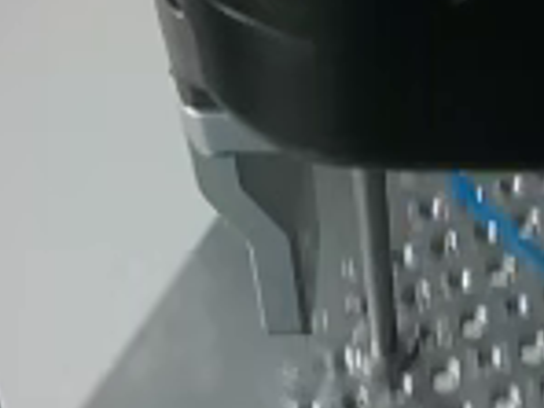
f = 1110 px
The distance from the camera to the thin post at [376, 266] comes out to 294 millimetres.
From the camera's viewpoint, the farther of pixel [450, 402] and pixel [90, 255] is pixel [90, 255].
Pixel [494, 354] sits 331 millimetres from the camera.
